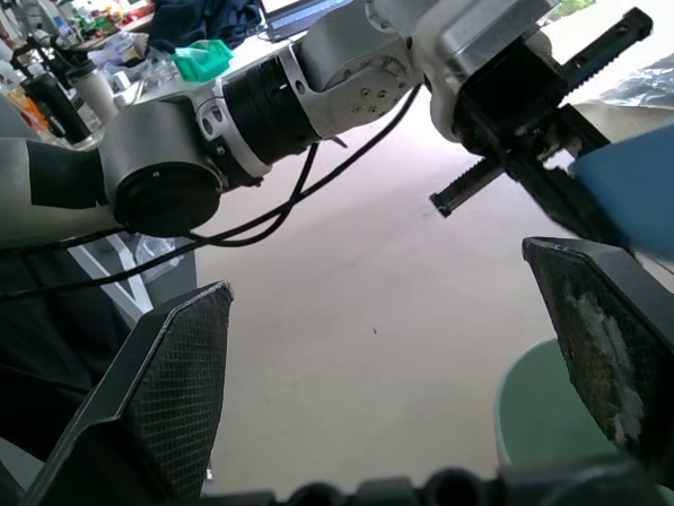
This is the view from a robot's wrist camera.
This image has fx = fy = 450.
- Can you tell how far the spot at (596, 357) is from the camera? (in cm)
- I'd estimate 7.4 cm.
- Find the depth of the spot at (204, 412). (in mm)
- I'd estimate 79 mm.
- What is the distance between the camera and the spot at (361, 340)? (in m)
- It's 0.352 m away.
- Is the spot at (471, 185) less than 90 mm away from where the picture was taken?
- No
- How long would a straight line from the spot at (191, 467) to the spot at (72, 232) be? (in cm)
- Approximately 26.4 cm.
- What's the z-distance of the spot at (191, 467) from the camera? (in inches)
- Looks like 2.8 in.
